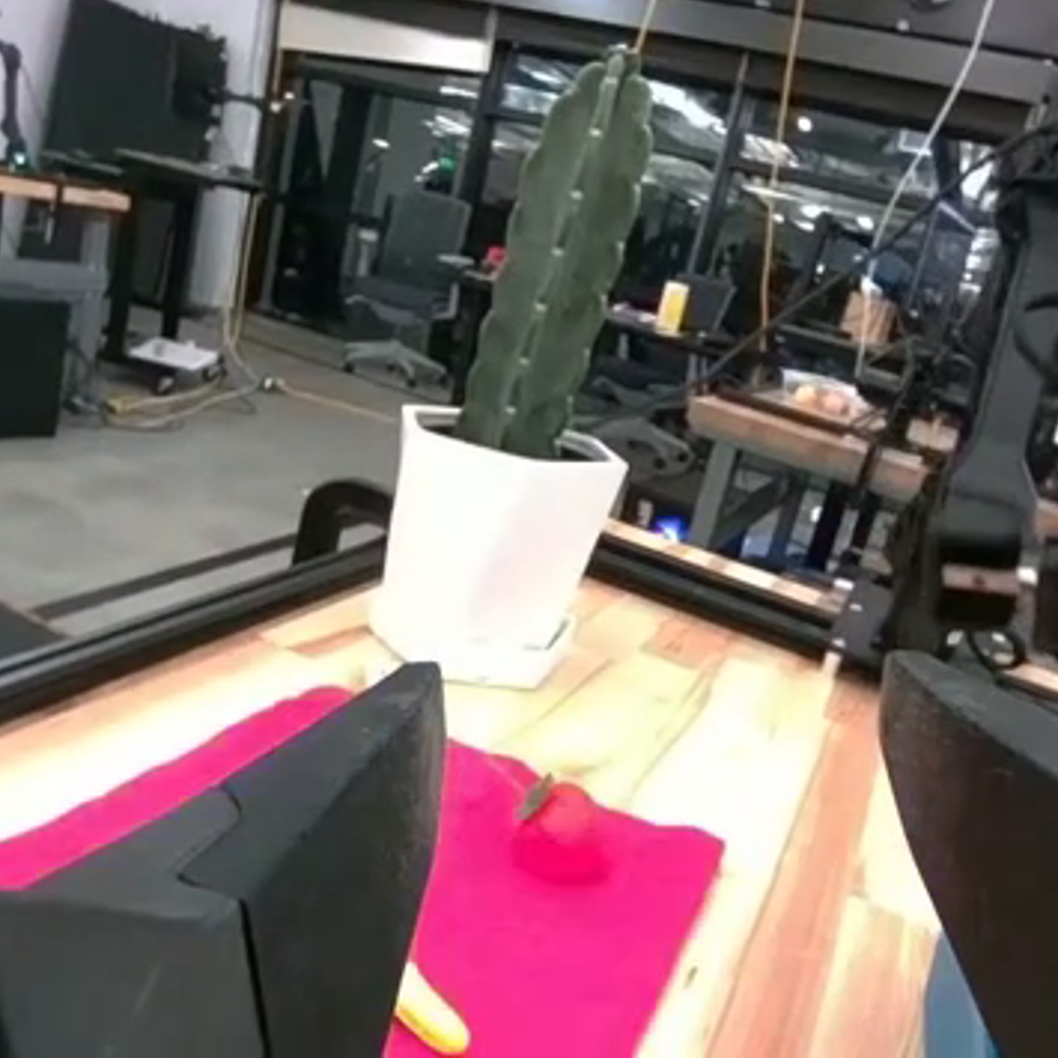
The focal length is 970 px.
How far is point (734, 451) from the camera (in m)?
2.105
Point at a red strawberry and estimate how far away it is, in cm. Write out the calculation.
Location: (564, 853)
Edges: (561, 782), (561, 883)
Span in the image = 883 - 782 = 101 px
Actual span ≈ 4.2 cm
Distance = focal length * actual span / span in the image = 970 * 4.2 / 101 = 40.3 cm
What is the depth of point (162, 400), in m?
3.801
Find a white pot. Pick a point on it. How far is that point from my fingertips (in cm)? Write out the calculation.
Where the fingertips would meet: at (659, 699), depth ≈ 11.0 cm
White pot: at (496, 520), depth ≈ 54.1 cm
Ahead = object depth - fingertip depth = 54.1 - 11.0 = 43.1 cm
Right of the fingertips ≈ -5.2 cm
Down from the fingertips ≈ -2.5 cm
Distance = sqrt(ahead^2 + right^2 + down^2) = sqrt(43.1^2 + (-5.2)^2 + (-2.5)^2) = 43.5 cm
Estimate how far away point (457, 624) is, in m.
0.569
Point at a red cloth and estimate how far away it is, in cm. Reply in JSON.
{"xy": [543, 955], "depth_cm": 37.1}
